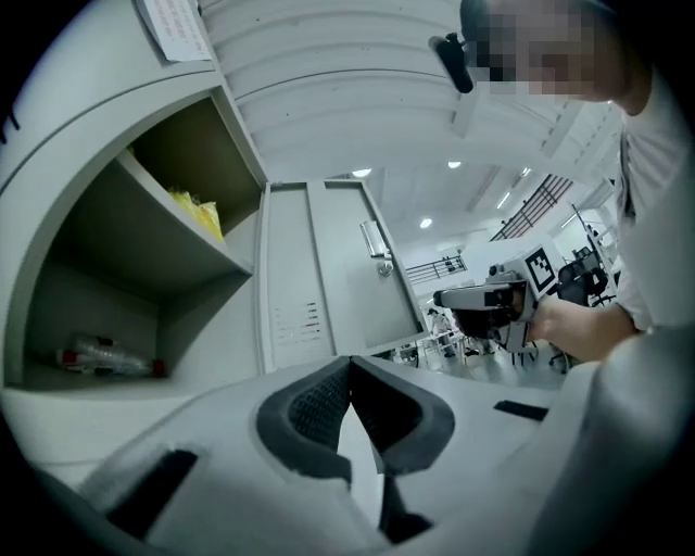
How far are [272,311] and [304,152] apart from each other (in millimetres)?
1324

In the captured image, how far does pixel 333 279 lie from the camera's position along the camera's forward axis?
278mm

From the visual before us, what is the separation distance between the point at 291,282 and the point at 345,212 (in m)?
0.205

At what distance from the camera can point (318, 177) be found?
1.182 meters

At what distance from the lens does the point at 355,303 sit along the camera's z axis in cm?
26.5

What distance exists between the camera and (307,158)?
1.041 m

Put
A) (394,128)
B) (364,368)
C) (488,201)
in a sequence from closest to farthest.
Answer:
(364,368)
(394,128)
(488,201)

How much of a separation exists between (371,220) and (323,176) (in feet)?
3.545

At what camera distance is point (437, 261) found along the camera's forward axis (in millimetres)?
6448

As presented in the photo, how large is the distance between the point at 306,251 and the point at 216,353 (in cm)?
26.2

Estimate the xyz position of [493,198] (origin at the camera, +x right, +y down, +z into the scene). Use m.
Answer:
(5.420, -2.857, 4.551)

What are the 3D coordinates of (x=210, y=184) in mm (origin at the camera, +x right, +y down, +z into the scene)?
(-328, -217, 292)

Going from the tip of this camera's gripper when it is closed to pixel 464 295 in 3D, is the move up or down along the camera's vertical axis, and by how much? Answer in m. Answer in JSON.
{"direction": "up", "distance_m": 0.025}

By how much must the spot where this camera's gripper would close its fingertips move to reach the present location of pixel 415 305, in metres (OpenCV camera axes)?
(0.112, 0.001, 0.165)

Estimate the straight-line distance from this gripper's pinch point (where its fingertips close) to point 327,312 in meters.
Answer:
0.148

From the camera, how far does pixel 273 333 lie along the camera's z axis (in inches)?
8.90

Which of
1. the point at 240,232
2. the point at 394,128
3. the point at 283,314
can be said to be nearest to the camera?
the point at 283,314

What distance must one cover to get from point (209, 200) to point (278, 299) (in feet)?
1.151

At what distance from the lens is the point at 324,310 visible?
0.253 meters

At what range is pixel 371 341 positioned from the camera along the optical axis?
23.9 centimetres

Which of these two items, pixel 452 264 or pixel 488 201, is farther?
pixel 452 264

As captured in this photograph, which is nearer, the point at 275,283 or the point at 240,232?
the point at 275,283

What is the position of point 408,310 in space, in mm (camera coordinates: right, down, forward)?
(108, 62, 274)

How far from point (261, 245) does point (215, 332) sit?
19.4 cm

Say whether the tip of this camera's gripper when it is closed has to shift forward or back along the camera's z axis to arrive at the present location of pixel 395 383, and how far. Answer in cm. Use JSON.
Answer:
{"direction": "back", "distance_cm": 4.0}

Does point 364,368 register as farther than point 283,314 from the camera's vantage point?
No

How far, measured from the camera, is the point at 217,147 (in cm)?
22.9
